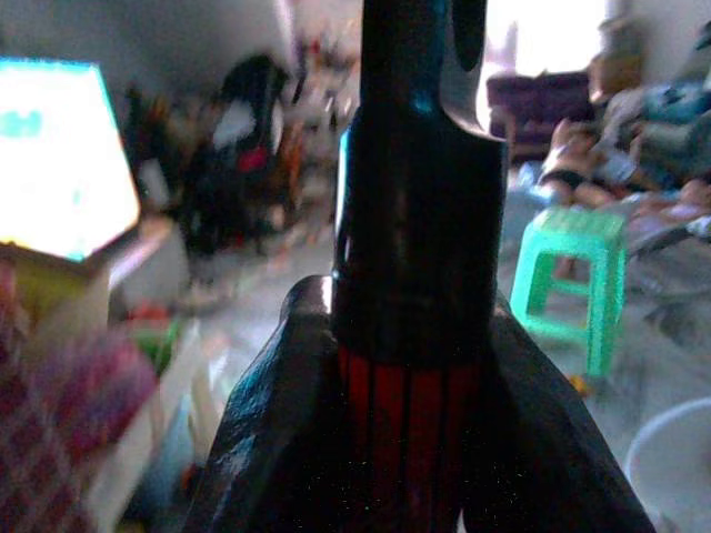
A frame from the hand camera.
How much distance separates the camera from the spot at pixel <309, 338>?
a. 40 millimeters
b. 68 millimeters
b
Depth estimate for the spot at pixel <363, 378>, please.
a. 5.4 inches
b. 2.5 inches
b
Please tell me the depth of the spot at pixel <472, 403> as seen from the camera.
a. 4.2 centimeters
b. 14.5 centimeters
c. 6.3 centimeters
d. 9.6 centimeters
c
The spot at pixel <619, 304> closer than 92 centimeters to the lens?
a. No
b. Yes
a
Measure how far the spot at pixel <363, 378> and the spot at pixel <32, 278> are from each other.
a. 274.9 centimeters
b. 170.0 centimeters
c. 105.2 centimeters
c
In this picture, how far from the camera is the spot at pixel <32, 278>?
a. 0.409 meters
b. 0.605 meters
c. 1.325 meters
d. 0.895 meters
d
